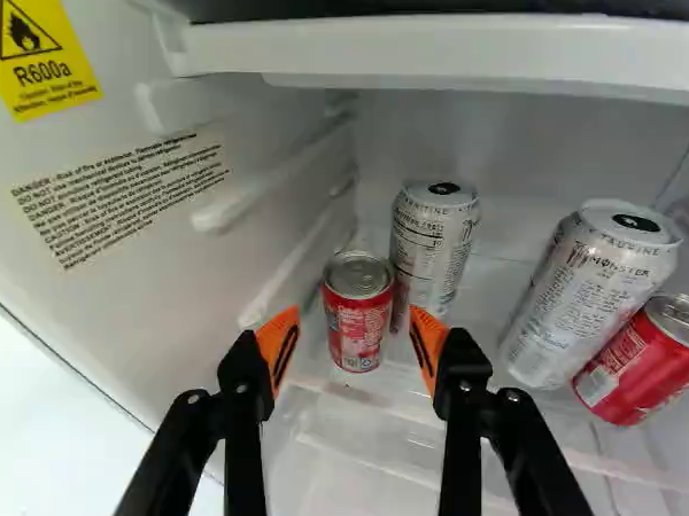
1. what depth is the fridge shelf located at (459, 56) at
around 0.089 m
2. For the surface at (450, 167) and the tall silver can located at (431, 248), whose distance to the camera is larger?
the surface at (450, 167)
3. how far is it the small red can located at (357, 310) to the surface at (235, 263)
around 0.091 m
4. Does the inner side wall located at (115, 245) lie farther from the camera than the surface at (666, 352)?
no
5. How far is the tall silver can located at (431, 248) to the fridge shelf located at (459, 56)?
around 0.128 m
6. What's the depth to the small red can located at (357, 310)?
around 0.200 m
